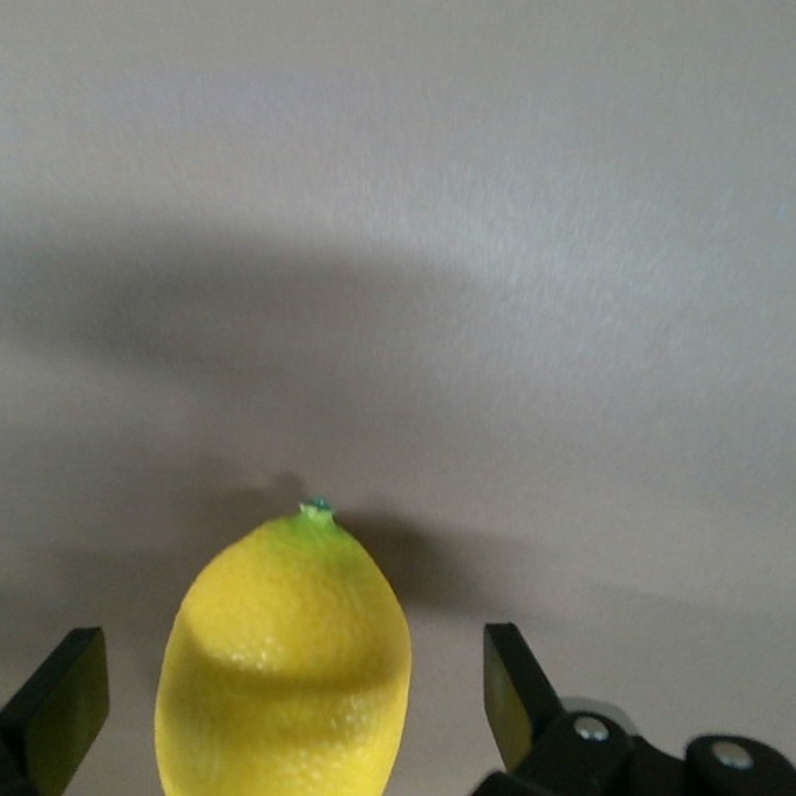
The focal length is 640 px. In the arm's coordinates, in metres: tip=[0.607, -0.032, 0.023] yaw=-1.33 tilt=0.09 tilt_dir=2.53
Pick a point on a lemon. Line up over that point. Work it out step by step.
Lemon: pixel (286, 664)
Going straight down, the gripper lands at: (296, 634)
Offset right in the image ≈ 0.001 m
Offset up in the image ≈ 0.007 m (as if seen from straight overhead; perspective puts the point's pixel below the landing spot)
Image right, in the arm's axes = (cos(yaw), sin(yaw)) = (cos(-1.33), sin(-1.33)) = (0.238, -0.971)
Image up, in the arm's axes = (-sin(yaw), cos(yaw)) = (0.971, 0.238)
Move = offset right × image right + offset up × image up = 0.001 × (0.238, -0.971) + 0.007 × (0.971, 0.238) = (0.007, 0.001) m
Goal = tip + move = (0.607, -0.032) + (0.007, 0.001) = (0.614, -0.031) m
Distance to move = √(0.007² + 0.001²) = 0.007 m
Lined up before the move (within 0.02 m)? 0.007 < 0.02, so yes
